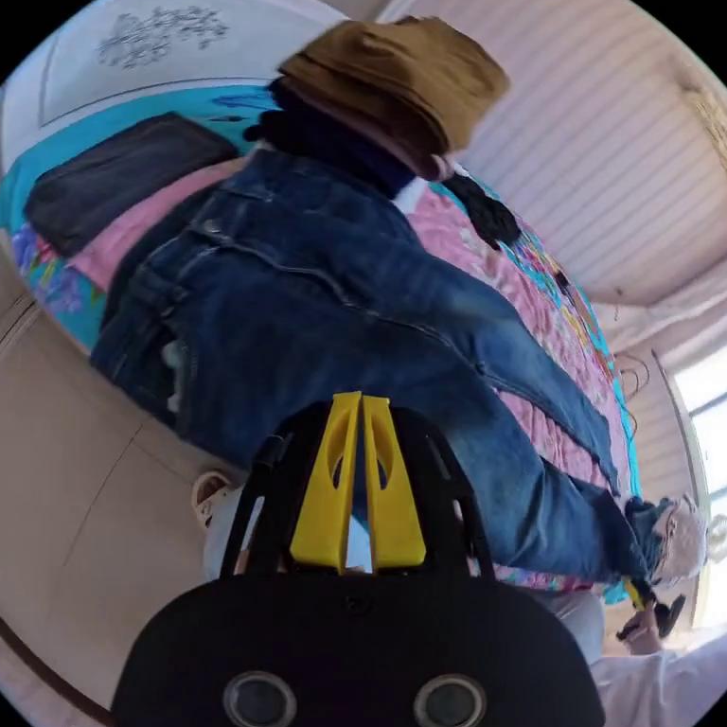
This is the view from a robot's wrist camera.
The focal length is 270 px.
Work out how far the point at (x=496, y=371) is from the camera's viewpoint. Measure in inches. ~14.2 inches.
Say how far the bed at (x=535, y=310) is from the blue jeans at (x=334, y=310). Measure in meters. ~0.622 meters.
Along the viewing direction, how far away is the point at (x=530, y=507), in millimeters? ~273 millimeters.
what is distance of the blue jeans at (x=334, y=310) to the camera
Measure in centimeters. ~25.4 centimeters.
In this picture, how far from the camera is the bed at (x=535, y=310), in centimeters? ~62.8 centimeters.
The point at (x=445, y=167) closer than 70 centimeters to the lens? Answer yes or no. Yes.
